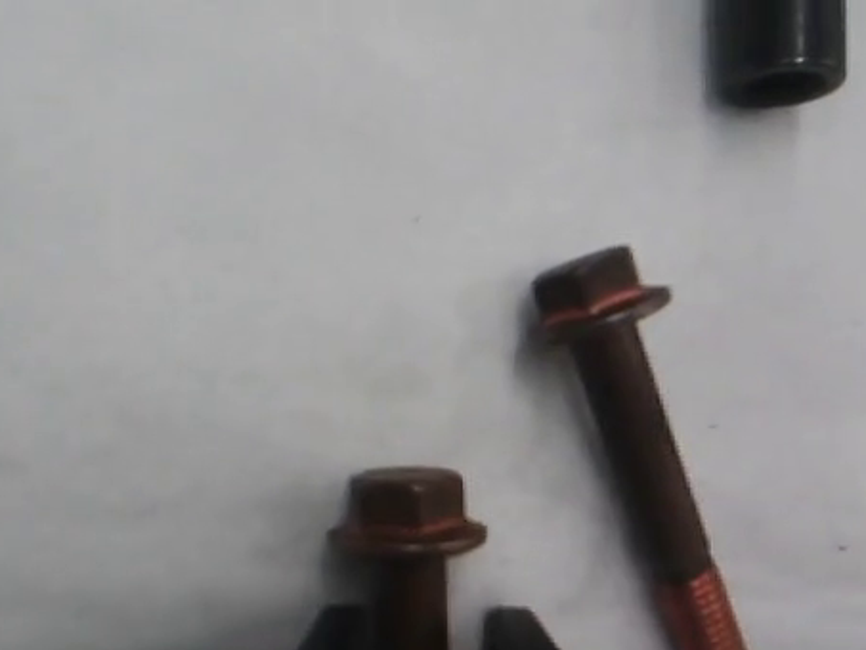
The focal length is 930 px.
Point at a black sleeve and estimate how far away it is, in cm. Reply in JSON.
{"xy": [775, 48], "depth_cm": 13.5}
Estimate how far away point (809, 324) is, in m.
0.150
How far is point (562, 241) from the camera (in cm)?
13.7
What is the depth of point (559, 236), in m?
0.137
